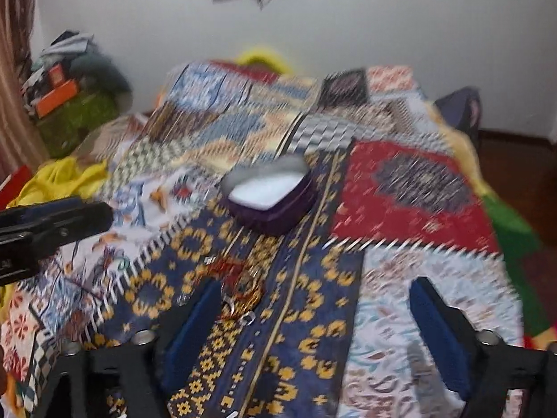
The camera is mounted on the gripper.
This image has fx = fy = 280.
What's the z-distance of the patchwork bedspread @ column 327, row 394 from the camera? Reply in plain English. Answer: From the viewpoint of this photo, the patchwork bedspread @ column 327, row 394 is 13.7 cm away.
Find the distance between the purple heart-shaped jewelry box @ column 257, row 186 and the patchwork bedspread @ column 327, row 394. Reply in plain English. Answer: Taking depth into account, the purple heart-shaped jewelry box @ column 257, row 186 and the patchwork bedspread @ column 327, row 394 are 21.9 cm apart.
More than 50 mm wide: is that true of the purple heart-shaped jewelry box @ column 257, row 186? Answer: Yes.
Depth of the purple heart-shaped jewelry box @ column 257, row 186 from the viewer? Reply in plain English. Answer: The range from the camera to the purple heart-shaped jewelry box @ column 257, row 186 is 29.6 cm.
